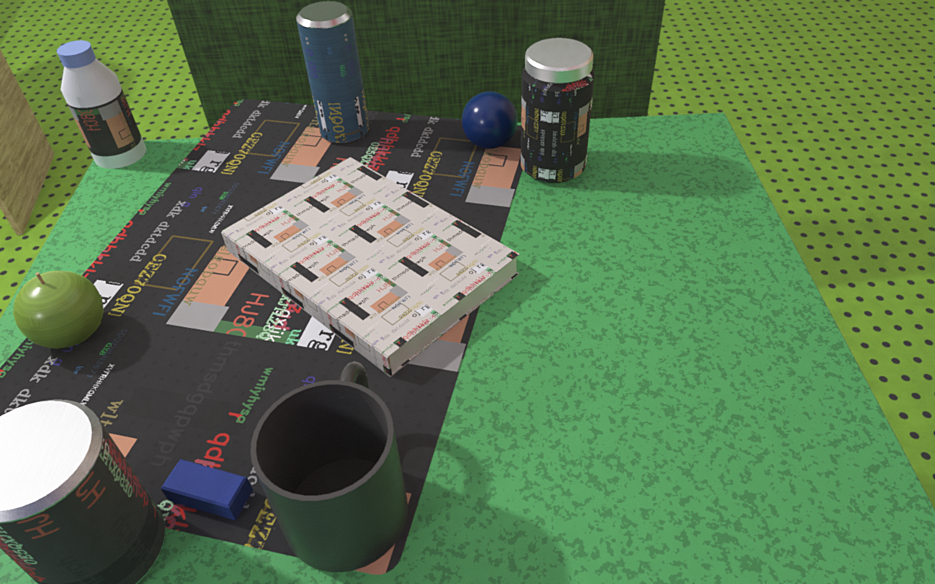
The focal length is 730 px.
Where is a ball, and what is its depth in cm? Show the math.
Pixel: (489, 120)
Opposite edges: (469, 140), (509, 100)
Apparent size = sqrt((509 - 469)^2 + (140 - 100)^2) = 57 px
True size: about 5.5 cm
Distance = focal length * true size / apparent size = 730 * 5.5 / 57 = 70.4 cm
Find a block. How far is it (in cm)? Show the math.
Pixel: (207, 489)
Opposite edges: (168, 477), (246, 500)
Apparent size = sqrt((246 - 168)^2 + (500 - 477)^2) = 81 px
True size: about 5.3 cm
Distance = focal length * true size / apparent size = 730 * 5.3 / 81 = 47.8 cm
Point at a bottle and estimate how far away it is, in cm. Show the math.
Pixel: (99, 107)
Opposite edges: (73, 115), (123, 92)
Apparent size = sqrt((123 - 73)^2 + (115 - 92)^2) = 55 px
True size: about 5.2 cm
Distance = focal length * true size / apparent size = 730 * 5.2 / 55 = 69.0 cm
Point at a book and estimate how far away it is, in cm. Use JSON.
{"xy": [372, 261], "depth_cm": 60.3}
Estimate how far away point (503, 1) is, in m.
1.026
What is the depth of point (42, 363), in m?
0.567
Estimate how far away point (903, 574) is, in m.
0.426
